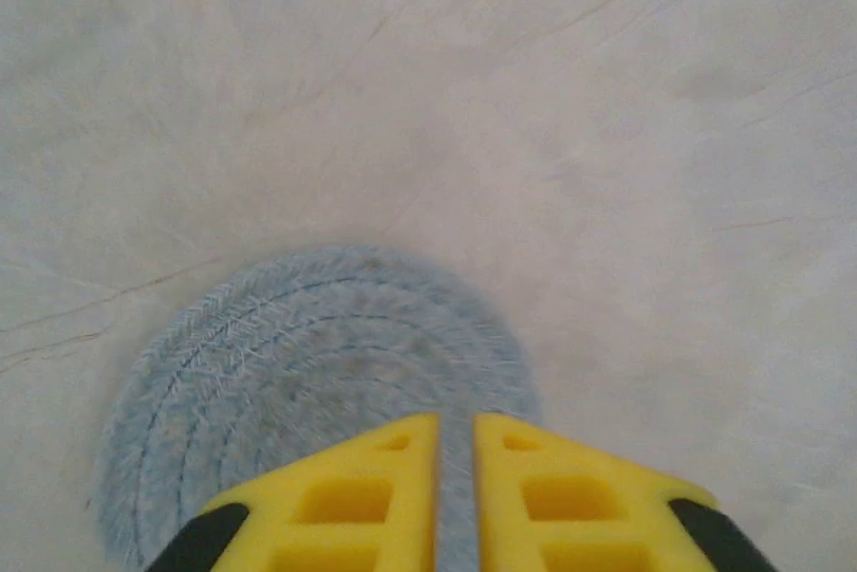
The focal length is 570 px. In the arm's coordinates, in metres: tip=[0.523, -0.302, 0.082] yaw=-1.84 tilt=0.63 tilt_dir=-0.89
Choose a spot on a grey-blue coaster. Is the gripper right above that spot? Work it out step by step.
Grey-blue coaster: at (289, 357)
Going straight down, the gripper lands at: (374, 379)
Error right in the picture: about -0.021 m
Error up in the picture: about 0.007 m
Picture right, in the arm's axes = (cos(yaw), sin(yaw)) = (cos(-1.84), sin(-1.84)) = (-0.266, -0.964)
Picture up, in the arm's axes = (-sin(yaw), cos(yaw)) = (0.964, -0.266)
Move = error right * picture right + error up * picture up = -0.021 * (-0.266, -0.964) + 0.007 * (0.964, -0.266) = (0.012, 0.018) m
Target = tip + move = (0.523, -0.302) + (0.012, 0.018) = (0.535, -0.284) m
Distance to move = sqrt(0.012^2 + 0.018^2) = 0.022 m
Lined up (within 0.02 m)? 0.022 >= 0.02, so no
